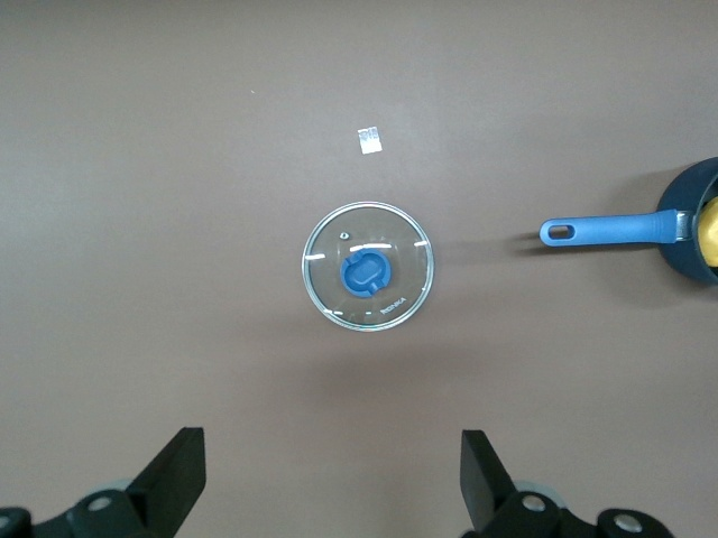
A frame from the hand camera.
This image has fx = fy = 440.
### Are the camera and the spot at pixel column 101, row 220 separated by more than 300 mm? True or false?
true

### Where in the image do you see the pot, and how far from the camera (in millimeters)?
column 692, row 220, 470 mm

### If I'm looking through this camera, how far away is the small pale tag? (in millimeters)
I'd estimate 549 mm.

